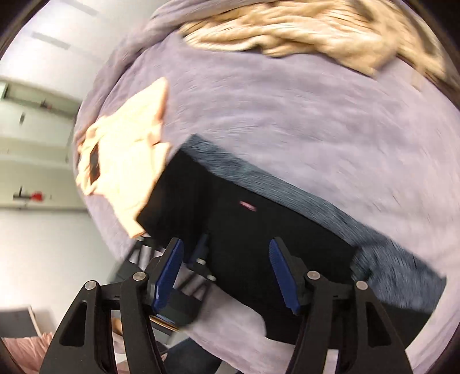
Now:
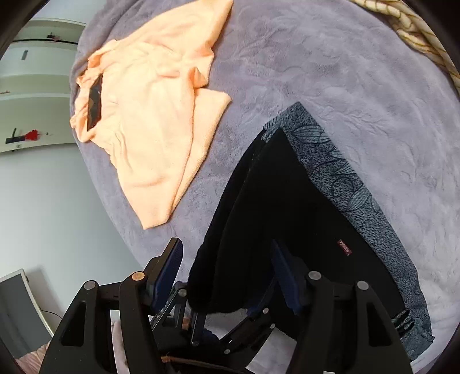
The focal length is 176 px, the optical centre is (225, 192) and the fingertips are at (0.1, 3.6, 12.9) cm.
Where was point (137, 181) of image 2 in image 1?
[127, 206]
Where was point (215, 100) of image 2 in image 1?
[163, 148]
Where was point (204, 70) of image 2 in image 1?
[157, 132]
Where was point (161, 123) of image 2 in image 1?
[137, 169]
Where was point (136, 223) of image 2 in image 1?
[126, 240]
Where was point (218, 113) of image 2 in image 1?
[164, 154]
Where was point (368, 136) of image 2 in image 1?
[247, 135]
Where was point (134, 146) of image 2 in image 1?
[123, 187]
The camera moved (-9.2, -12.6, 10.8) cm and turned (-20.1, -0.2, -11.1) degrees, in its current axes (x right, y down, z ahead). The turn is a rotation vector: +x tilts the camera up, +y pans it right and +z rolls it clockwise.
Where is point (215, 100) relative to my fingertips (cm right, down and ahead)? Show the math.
In image 1: (163, 148)
Lens distortion: too large to triangulate
Estimated depth ≈ 20.4 cm
Right of the camera ≈ -1.3 cm
Down from the camera ≈ -11.7 cm
From the fingertips = (right, down, depth) − fingertips = (-1.3, -11.7, 20.4) − (0.1, 3.6, 12.9) = (-1.4, -15.3, 7.5) cm
Between the fingers? no
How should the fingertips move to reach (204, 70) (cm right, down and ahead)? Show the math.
In image 1: (157, 132)
Lens distortion: too large to triangulate
Estimated depth ≈ 20.2 cm
Right of the camera ≈ -3.0 cm
Down from the camera ≈ -17.1 cm
From the fingertips = (right, down, depth) − fingertips = (-3.0, -17.1, 20.2) − (0.1, 3.6, 12.9) = (-3.1, -20.7, 7.3) cm
Between the fingers? no
